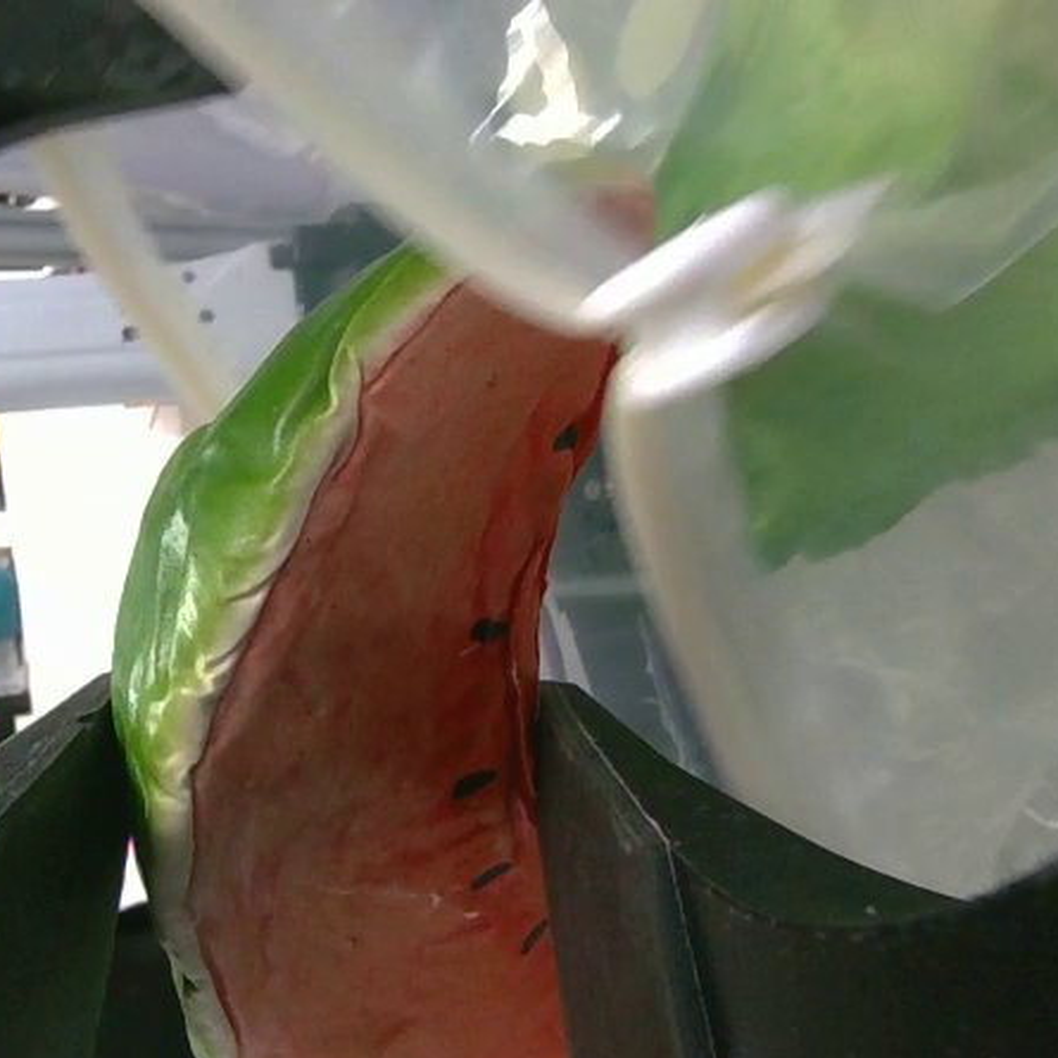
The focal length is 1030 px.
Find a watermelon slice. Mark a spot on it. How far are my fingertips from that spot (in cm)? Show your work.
Where the fingertips would meet: at (347, 696), depth ≈ 14.9 cm
Watermelon slice: at (322, 678), depth ≈ 11.6 cm
Ahead = object depth − fingertip depth = 11.6 − 14.9 = -3.3 cm
Right of the fingertips ≈ -0.2 cm
Down from the fingertips ≈ -0.6 cm
Total distance = √(ahead² + right² + down²) = √((-3.3)² + (-0.2)² + (-0.6)²) = 3.4 cm
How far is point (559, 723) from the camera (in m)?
0.122
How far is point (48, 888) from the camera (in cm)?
9.9
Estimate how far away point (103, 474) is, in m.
2.759
